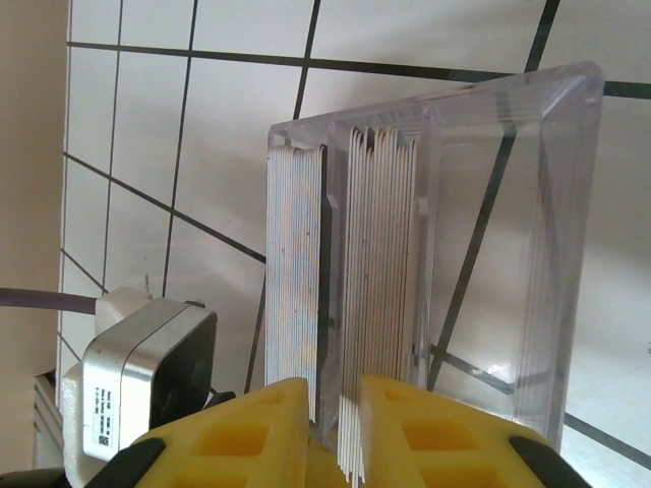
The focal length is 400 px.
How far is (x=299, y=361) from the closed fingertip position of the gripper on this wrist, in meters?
0.030

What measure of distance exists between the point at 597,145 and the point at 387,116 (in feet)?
0.239

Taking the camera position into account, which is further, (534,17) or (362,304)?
(534,17)

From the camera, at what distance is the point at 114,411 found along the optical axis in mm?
111

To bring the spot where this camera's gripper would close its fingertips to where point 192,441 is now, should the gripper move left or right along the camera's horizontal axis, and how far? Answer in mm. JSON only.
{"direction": "left", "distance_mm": 23}

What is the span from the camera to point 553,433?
130mm

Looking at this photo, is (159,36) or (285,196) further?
(159,36)

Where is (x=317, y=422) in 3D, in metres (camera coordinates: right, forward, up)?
(-0.002, 0.118, -0.051)

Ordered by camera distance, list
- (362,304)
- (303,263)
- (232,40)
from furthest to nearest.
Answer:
1. (232,40)
2. (303,263)
3. (362,304)

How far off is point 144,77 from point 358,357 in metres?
0.270

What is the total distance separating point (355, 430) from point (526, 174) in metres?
0.096

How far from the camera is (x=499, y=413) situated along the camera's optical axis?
0.466 ft

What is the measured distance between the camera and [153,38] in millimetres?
270

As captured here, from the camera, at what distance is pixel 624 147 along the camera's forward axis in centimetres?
11.3

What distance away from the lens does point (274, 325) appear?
129 mm

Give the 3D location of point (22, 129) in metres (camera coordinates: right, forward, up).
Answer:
(-0.307, 0.403, 0.120)

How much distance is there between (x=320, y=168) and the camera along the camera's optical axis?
4.39 inches

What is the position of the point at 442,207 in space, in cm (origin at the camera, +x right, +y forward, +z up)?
(4.4, 15.0, 1.5)

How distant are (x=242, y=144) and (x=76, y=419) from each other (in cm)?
15.1

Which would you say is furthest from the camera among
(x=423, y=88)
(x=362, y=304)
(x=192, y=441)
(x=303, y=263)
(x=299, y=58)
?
(x=299, y=58)

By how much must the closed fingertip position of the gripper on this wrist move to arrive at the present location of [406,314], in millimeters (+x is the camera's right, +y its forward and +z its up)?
(17, 2, 19)

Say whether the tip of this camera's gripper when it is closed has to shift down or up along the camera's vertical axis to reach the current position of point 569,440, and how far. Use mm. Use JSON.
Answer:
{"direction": "down", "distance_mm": 28}

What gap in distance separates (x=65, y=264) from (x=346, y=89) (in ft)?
1.240

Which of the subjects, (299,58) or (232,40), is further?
(232,40)

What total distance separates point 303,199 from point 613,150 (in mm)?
91

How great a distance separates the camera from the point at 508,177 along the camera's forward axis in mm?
134

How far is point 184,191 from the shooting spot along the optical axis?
0.259 meters
